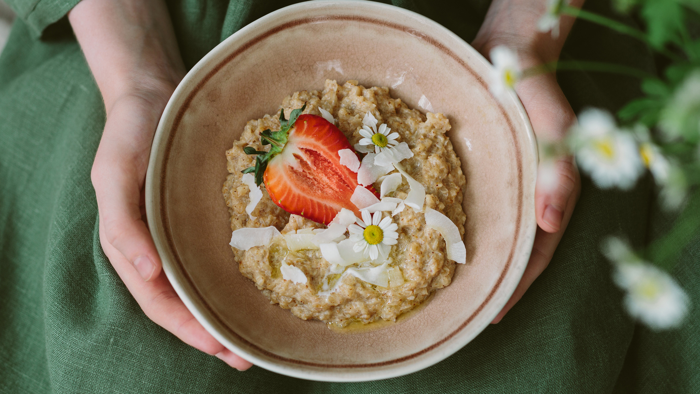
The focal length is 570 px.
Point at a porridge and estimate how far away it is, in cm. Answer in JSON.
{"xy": [346, 205], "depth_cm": 25.9}
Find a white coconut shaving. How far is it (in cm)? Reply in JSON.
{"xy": [447, 235], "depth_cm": 25.2}
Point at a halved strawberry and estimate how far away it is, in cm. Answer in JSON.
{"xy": [306, 167], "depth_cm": 25.1}
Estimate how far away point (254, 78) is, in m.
0.271
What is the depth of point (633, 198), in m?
0.312
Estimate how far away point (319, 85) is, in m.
0.286
